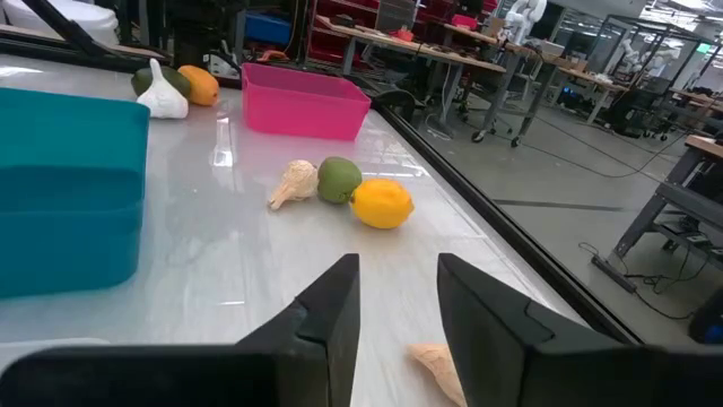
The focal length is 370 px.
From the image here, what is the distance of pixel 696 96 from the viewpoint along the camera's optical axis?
173.17 inches

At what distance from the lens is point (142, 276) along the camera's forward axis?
0.842ft

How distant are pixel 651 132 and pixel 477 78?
2.921 meters

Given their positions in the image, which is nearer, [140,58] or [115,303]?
[115,303]

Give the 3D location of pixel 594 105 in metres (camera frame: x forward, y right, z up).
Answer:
(5.238, 3.335, 1.446)

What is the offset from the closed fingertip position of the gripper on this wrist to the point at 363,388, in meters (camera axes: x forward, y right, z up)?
(0.119, -0.011, -0.096)

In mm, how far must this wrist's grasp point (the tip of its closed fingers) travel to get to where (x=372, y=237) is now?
263

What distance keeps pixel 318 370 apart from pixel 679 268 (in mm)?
2990

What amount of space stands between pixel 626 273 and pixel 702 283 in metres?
0.512

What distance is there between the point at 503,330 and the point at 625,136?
6531 millimetres

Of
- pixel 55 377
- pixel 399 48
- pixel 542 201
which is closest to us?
pixel 55 377

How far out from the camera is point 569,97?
553.5 cm

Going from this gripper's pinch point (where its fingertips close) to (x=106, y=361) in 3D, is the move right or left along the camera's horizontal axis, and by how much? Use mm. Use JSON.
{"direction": "left", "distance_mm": 35}

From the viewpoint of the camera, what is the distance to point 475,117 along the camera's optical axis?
173.30 inches

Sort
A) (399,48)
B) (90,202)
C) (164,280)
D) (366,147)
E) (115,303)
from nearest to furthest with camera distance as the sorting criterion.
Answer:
(115,303), (164,280), (90,202), (366,147), (399,48)

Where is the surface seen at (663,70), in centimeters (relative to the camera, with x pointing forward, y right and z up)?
(447.0, 370.1, 166.8)

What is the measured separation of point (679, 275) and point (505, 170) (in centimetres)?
142.1

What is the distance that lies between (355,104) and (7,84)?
0.444 metres

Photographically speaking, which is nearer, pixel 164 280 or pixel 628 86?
pixel 164 280

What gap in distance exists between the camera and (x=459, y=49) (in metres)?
3.835

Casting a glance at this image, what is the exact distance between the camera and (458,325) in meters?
0.085

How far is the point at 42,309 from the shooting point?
0.217m

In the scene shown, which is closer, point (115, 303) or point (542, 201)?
point (115, 303)

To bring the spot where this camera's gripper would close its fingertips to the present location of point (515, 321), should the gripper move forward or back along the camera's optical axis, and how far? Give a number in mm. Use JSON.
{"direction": "back", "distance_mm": 42}

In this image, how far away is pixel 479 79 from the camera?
3.900 m

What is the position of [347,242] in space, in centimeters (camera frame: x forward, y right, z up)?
(35.4, -1.6, -3.5)

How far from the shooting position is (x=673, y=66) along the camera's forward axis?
4409 mm
